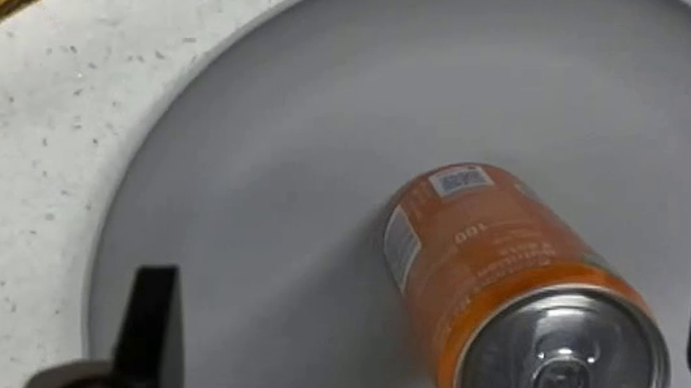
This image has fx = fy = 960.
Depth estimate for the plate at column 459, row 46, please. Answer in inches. Approx. 12.3 in.
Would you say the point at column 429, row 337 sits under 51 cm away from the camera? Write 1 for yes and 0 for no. 1
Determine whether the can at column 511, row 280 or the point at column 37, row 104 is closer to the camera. The can at column 511, row 280.
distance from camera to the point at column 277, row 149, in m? Approx. 0.315 m.
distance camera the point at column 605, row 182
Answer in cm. Approx. 33.6 cm.
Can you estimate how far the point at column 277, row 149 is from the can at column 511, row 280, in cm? Approx. 11.1 cm.
